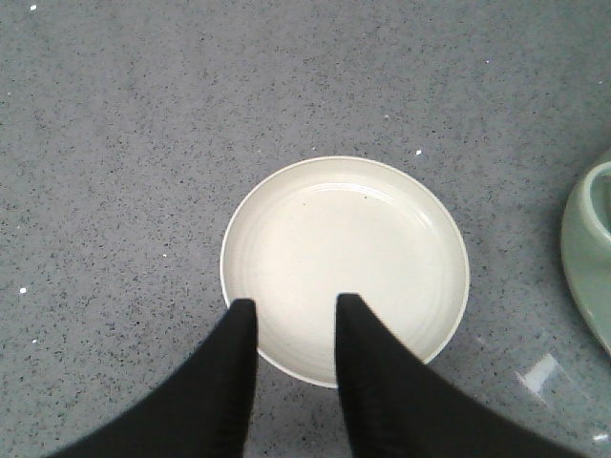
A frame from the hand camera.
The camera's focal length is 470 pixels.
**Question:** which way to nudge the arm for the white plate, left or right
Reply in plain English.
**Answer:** Should be right.

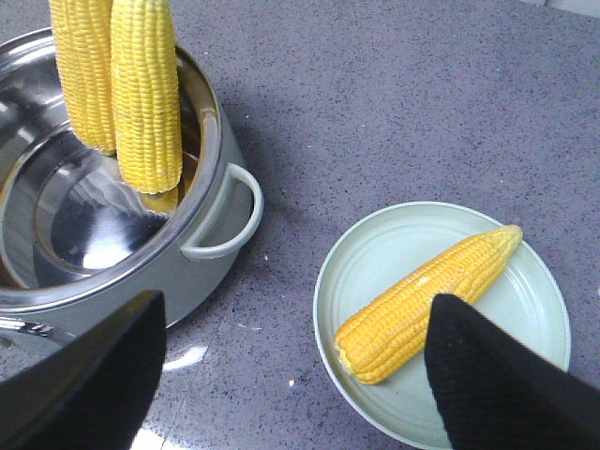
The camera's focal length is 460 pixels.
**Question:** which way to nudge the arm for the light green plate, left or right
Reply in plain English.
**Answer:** Should be right.

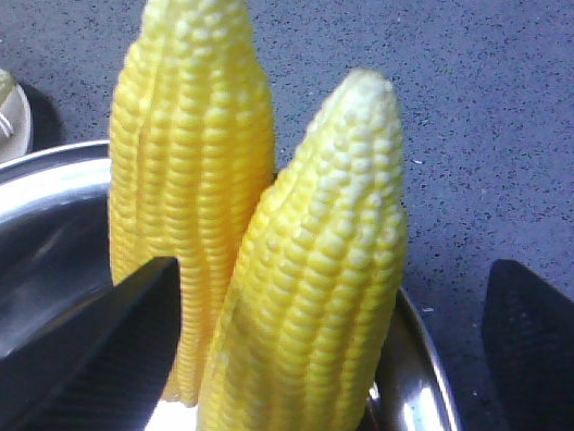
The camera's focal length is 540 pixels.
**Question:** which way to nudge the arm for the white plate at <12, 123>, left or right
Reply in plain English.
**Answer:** Should be left.

